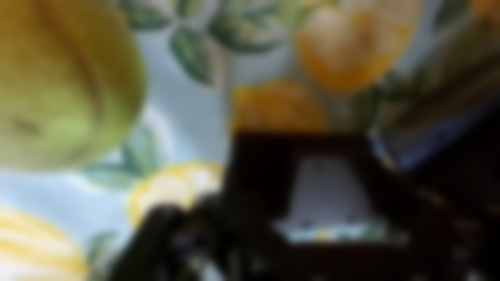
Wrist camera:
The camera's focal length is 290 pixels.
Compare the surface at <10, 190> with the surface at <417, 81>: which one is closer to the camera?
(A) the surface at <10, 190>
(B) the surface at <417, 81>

A

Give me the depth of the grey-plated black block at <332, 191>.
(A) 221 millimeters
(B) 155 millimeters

B

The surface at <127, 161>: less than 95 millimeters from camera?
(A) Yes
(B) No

B

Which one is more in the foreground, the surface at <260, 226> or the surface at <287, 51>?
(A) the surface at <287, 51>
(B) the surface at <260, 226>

B

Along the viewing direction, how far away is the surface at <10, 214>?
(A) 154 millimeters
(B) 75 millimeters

A

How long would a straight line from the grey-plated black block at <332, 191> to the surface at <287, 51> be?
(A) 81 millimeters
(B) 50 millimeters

A

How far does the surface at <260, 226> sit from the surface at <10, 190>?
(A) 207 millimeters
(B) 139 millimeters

B

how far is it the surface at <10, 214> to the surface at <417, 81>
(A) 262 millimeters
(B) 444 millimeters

A

